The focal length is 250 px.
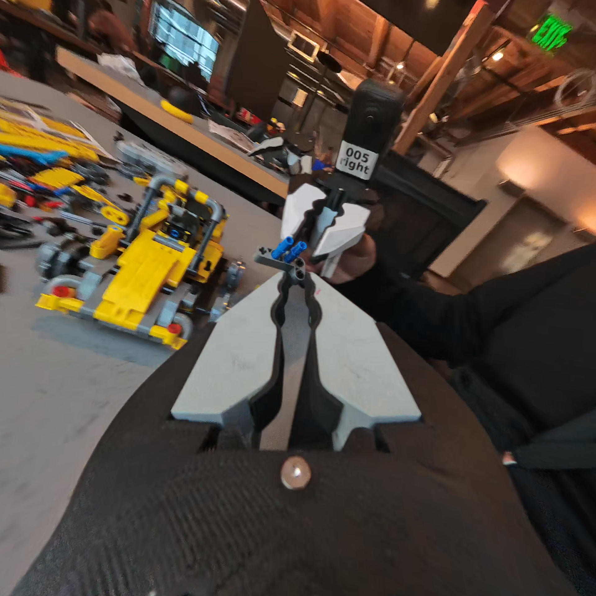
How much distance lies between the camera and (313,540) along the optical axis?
42 millimetres

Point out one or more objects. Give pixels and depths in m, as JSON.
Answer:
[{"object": "small grey angled beam", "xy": [280, 259], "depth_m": 0.146}, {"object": "grey table", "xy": [64, 403], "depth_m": 0.131}]

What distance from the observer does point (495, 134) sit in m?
4.54

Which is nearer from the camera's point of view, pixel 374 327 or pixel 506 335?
pixel 374 327

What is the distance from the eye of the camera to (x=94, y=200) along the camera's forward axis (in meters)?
0.28

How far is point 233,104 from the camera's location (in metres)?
1.18

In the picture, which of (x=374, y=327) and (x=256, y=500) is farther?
(x=374, y=327)

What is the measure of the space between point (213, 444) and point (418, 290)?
1.307 ft

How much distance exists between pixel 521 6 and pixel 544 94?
61.27 inches

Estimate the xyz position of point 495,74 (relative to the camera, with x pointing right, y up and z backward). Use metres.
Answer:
(3.045, 3.437, -3.848)

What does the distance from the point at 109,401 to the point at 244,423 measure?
120mm

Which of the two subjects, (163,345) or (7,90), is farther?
(7,90)

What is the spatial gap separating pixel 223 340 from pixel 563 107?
5110 mm

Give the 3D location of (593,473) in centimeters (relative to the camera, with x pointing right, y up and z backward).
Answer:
(19.0, -11.3, -16.1)

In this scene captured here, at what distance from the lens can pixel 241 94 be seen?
1119 millimetres

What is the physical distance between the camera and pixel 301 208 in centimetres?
19.2

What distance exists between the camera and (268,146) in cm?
63.0

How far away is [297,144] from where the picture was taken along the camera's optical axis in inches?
25.12
